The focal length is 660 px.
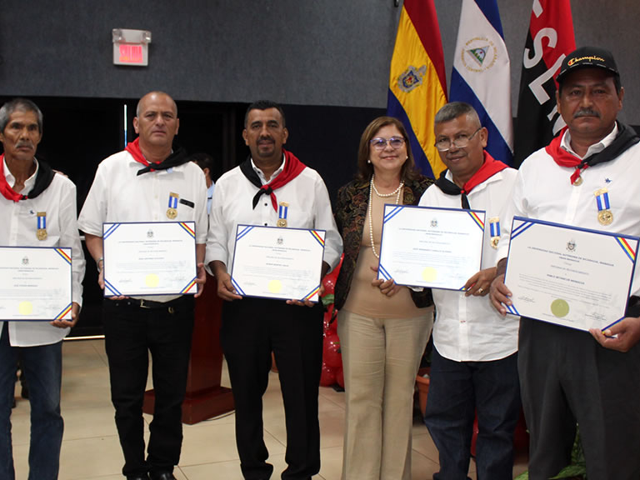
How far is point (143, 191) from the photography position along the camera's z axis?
283cm

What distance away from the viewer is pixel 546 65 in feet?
13.6

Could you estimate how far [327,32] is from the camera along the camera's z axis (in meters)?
6.58

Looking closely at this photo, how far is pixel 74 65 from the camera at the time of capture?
5.71 meters

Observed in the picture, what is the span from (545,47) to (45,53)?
4075mm

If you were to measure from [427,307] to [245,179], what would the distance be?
967mm

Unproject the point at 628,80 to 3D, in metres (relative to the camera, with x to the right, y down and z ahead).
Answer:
(3.68, -1.91, 8.19)

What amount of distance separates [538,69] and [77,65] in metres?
3.86

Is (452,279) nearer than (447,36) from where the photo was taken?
Yes

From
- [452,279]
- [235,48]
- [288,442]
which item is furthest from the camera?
[235,48]

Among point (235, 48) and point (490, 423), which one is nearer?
point (490, 423)

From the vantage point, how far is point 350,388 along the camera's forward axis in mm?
2766

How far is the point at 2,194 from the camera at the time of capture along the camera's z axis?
2.49 m

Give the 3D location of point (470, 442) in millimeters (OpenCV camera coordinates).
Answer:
(593, 801, 2661)

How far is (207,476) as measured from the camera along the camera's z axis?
10.6ft

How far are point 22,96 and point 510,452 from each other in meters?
4.98

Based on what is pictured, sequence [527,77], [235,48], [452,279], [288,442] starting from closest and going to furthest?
[452,279] → [288,442] → [527,77] → [235,48]

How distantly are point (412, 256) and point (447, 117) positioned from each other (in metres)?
0.54

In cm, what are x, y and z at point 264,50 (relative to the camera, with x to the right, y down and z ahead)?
(-54, -184, 636)

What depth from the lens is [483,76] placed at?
4321mm

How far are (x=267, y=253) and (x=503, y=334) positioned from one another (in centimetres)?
98

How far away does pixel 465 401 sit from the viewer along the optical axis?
102 inches

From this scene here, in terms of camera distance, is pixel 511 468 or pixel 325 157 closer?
pixel 511 468
